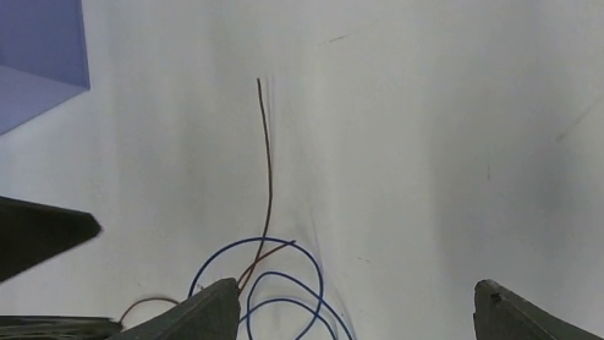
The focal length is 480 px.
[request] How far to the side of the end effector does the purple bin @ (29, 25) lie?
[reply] left: 0.269 meters
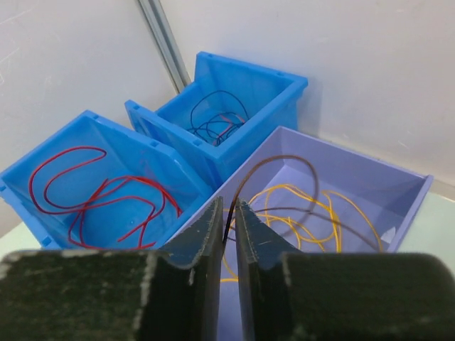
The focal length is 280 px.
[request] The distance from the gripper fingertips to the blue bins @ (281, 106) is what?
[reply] 0.192 meters
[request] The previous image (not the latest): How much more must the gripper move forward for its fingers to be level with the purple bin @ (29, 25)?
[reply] 0.298 meters
